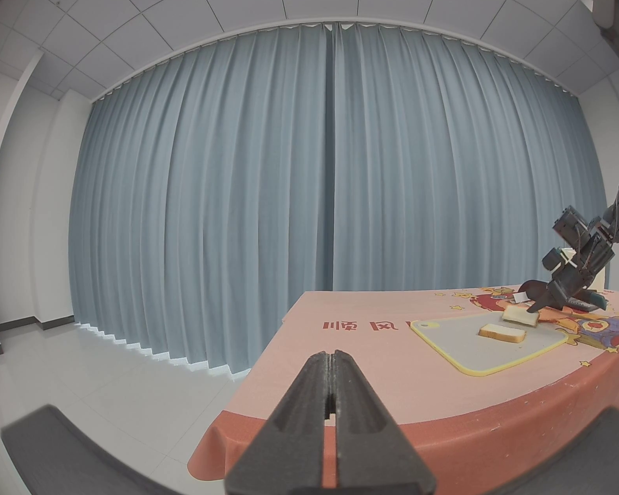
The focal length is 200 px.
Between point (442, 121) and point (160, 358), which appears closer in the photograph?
point (442, 121)

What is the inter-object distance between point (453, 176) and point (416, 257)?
60.1cm

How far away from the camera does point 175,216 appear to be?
50.87 inches

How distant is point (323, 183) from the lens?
1.173 m

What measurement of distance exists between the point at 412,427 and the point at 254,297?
1.198 m

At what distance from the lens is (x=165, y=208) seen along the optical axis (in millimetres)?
1287

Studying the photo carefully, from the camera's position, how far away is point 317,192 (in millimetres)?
1154

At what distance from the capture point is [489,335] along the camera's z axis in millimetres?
247

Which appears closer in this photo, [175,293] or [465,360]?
[465,360]

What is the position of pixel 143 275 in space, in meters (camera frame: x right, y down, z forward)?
(-1.269, 0.212, 1.321)

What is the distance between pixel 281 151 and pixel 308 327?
44.79 inches

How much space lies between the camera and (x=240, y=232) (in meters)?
1.273

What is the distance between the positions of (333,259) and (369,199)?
0.407 meters

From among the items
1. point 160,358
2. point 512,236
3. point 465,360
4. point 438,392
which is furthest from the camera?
point 160,358

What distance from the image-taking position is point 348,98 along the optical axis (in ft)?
3.834

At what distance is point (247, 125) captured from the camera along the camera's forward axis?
1.248 meters

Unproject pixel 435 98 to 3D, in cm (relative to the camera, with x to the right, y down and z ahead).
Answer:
(89.5, -109.4, 112.0)

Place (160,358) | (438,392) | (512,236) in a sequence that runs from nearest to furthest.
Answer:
(438,392) → (512,236) → (160,358)

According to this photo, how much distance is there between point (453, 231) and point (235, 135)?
1541 millimetres

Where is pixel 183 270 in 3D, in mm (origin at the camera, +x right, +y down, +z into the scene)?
(-863, 158, 1284)

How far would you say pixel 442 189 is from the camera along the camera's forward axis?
111.7 centimetres

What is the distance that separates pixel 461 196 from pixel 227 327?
1743mm

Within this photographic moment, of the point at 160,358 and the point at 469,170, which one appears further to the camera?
the point at 160,358
